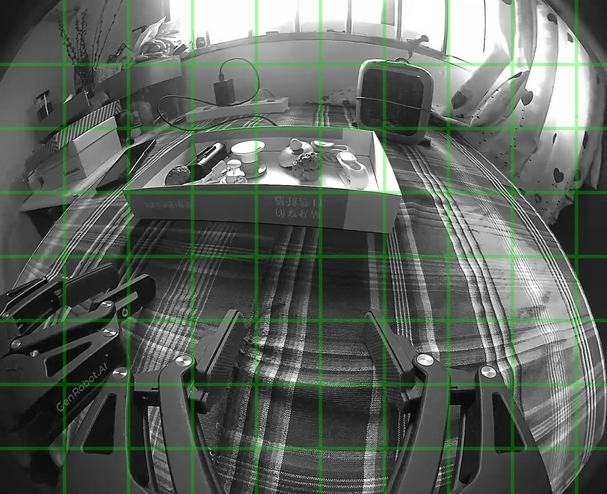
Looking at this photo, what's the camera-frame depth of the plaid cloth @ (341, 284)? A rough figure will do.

about 0.14 meters

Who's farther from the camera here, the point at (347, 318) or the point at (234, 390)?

the point at (347, 318)

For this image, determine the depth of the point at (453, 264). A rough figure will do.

about 0.15 meters

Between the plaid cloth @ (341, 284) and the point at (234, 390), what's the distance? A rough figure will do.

about 0.09 meters

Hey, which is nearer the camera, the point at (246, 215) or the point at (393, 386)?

the point at (393, 386)

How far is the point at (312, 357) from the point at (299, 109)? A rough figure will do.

about 0.52 meters

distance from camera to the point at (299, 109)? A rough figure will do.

about 0.47 meters

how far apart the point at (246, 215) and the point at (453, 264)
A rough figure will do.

about 0.16 meters

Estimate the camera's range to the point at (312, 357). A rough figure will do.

about 0.11 meters

